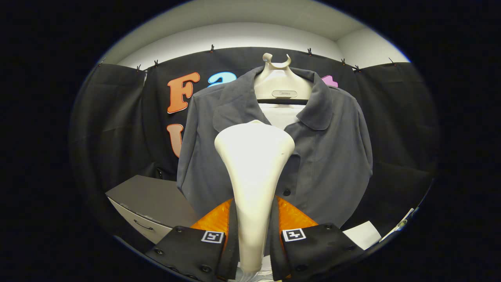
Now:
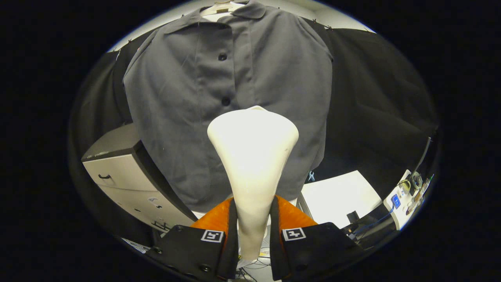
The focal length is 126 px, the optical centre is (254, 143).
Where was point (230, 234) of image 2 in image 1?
on the gripper
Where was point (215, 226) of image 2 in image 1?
on the gripper
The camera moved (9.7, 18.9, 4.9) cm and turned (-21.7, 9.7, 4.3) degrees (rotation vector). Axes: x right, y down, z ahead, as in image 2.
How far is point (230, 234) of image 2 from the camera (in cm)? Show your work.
In image 1: it moves with the camera, so can't triangulate
Estimated depth ≈ 7.0 cm
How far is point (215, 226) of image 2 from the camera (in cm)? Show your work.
In image 1: it moves with the camera, so can't triangulate
Estimated depth ≈ 7.8 cm
